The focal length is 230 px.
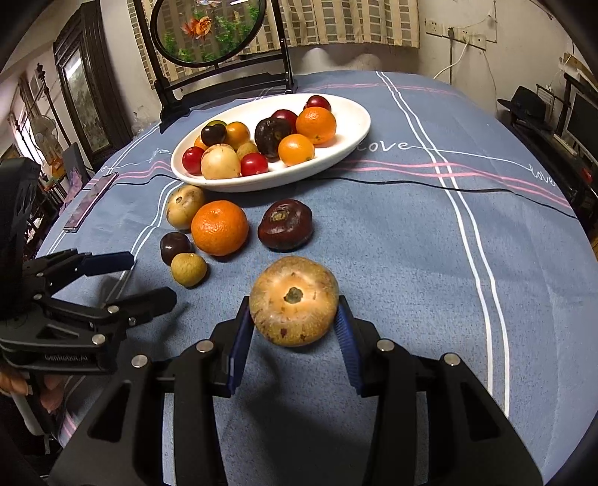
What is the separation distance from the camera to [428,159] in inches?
7.98

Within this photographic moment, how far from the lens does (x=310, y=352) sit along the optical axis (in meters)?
0.12

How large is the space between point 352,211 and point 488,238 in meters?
0.12

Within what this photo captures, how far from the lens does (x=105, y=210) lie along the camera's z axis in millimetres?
273

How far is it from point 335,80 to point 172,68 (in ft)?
3.29

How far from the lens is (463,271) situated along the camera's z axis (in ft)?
0.42

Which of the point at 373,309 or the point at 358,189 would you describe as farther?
the point at 358,189

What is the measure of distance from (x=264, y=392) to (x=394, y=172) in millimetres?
210

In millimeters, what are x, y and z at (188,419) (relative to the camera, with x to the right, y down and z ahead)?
(-28, 46, 42)

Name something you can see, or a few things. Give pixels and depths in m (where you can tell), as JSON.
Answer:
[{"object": "tan round fruit", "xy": [295, 299], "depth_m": 0.102}, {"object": "small yellow-green fruit", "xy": [188, 269], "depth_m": 0.149}, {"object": "round glass panel", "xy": [209, 33]}, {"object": "dark plum", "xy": [175, 246], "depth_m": 0.164}, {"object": "pale striped melon", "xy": [183, 206], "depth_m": 0.186}, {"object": "phone", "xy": [89, 202]}]

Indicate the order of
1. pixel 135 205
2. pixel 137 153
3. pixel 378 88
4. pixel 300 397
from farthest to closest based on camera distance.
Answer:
pixel 137 153
pixel 378 88
pixel 135 205
pixel 300 397

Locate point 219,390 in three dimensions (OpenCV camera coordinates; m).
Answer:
(-0.025, 0.048, 0.061)

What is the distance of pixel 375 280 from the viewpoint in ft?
0.46

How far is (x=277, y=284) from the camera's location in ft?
0.35

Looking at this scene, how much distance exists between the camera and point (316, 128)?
0.737ft

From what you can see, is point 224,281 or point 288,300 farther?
point 224,281

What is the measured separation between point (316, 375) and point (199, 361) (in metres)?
0.07

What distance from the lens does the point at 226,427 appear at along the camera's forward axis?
9.4 cm
